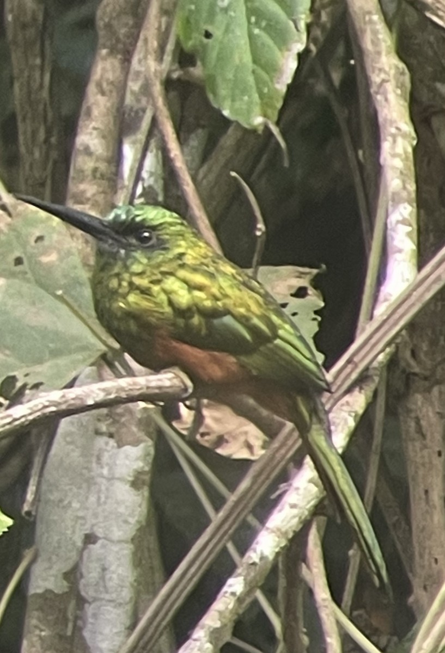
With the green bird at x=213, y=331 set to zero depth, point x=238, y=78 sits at 90 mm.
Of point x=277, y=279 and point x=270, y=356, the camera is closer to point x=270, y=356.
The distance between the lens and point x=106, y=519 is 693 mm.
